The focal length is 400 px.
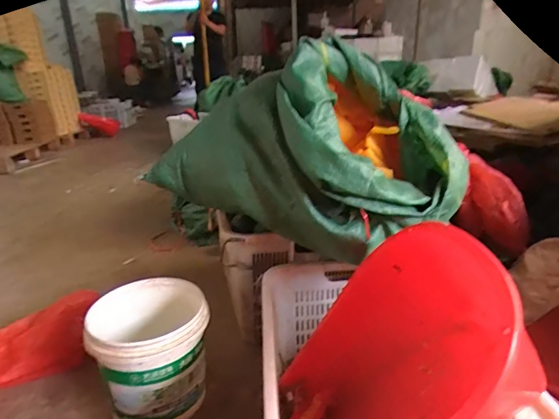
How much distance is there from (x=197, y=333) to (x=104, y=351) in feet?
0.609

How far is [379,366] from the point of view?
30.72 inches

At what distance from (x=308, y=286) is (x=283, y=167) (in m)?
0.336

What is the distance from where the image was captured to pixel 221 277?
1.574 metres

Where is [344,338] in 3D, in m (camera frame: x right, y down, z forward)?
(0.137, 0.269, 0.843)

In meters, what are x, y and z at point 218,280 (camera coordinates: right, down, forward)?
(-0.240, 0.277, 1.580)

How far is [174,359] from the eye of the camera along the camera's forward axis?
85.9cm

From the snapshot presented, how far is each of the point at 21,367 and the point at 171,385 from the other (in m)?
0.445

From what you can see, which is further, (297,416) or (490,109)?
(490,109)

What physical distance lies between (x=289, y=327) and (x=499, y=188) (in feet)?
2.770

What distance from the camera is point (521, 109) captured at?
1.854m

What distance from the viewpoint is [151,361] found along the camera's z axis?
823 mm

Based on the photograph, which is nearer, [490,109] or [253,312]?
[253,312]

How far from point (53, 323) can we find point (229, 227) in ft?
1.678

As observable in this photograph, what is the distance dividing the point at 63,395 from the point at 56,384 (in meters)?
0.042

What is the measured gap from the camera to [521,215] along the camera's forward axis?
123.8 cm

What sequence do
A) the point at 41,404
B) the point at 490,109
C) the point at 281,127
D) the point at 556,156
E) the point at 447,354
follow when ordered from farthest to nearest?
the point at 490,109
the point at 556,156
the point at 41,404
the point at 281,127
the point at 447,354

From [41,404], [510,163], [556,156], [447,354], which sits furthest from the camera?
[510,163]

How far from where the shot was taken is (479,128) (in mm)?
1862

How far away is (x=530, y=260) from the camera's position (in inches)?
43.82

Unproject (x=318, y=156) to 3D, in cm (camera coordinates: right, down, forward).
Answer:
(7.7, -10.4, 79.8)

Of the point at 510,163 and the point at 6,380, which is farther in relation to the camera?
the point at 510,163

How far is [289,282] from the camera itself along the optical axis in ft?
3.354
